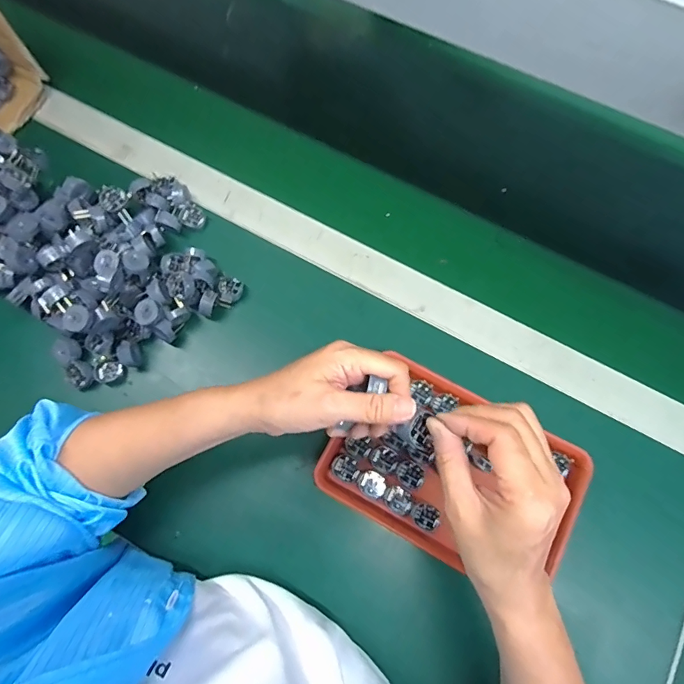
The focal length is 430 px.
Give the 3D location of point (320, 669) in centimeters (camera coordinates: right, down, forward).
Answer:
(-1.5, 22.7, 29.8)

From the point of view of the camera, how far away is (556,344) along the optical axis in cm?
48.6

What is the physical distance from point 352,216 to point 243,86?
0.528 metres

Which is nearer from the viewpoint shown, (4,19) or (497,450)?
(497,450)

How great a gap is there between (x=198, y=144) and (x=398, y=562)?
2.010ft

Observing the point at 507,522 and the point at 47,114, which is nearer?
the point at 507,522

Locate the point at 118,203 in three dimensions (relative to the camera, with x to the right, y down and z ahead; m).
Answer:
(-0.254, -0.158, 0.488)

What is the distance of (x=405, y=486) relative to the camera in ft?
1.395

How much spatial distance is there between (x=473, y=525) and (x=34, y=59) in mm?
723

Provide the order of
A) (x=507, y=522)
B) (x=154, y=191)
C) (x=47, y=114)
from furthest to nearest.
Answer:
(x=47, y=114) > (x=154, y=191) > (x=507, y=522)

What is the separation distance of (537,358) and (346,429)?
0.852 ft

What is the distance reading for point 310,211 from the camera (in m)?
0.691

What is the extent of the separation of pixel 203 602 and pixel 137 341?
263 mm

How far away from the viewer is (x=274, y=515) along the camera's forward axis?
1.384ft

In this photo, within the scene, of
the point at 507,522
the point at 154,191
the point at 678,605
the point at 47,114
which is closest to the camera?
the point at 507,522

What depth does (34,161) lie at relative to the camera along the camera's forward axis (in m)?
0.526

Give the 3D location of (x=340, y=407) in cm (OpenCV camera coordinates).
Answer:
(-0.1, 4.3, 28.3)

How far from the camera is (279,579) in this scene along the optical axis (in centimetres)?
40.1

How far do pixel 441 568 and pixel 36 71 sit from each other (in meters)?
0.755

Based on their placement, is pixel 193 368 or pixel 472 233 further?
pixel 472 233

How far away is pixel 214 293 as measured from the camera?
47.1cm

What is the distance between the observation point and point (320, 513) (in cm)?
42.2

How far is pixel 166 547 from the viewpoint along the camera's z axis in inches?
16.03
